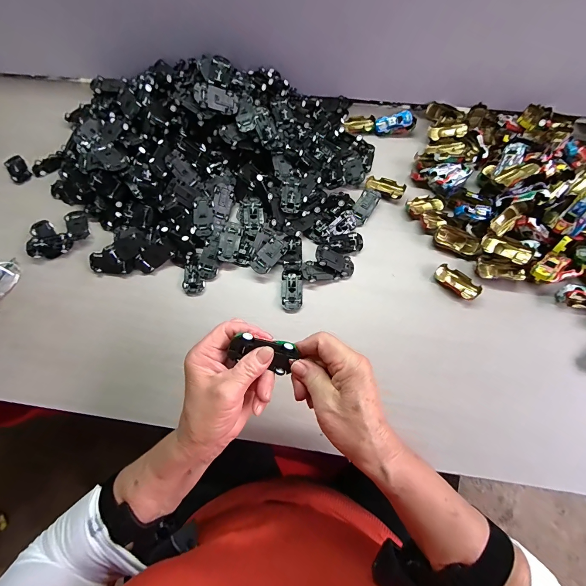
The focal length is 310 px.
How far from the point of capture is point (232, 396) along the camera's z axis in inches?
10.23

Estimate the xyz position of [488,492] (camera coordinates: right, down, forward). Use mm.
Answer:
(600, 613, 943)

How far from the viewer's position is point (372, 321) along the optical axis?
436 mm

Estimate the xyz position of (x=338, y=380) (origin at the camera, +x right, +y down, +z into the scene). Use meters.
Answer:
(0.039, 0.075, 0.261)

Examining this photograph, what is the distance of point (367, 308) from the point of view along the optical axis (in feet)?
1.452

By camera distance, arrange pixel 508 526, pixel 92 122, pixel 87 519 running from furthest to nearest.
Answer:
pixel 508 526
pixel 92 122
pixel 87 519

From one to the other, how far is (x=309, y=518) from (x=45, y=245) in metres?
0.527

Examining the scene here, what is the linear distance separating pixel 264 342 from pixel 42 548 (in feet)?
0.948

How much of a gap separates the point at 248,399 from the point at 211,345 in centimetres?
6.4

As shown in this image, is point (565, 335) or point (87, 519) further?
point (565, 335)

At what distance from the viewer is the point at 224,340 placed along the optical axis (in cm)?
28.5

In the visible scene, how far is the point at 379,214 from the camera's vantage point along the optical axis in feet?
1.606

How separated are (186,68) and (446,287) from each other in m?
0.572

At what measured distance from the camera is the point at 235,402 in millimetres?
262

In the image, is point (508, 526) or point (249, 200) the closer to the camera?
point (249, 200)

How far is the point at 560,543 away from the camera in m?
0.880

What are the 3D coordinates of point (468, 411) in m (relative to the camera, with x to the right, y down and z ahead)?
(0.220, 0.149, 0.385)

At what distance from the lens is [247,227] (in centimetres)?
47.2

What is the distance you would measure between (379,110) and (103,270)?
0.561 metres

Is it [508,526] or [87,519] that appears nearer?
[87,519]

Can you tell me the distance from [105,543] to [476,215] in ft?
1.907

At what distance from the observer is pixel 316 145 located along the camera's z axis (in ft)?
1.658

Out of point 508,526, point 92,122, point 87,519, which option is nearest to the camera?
point 87,519
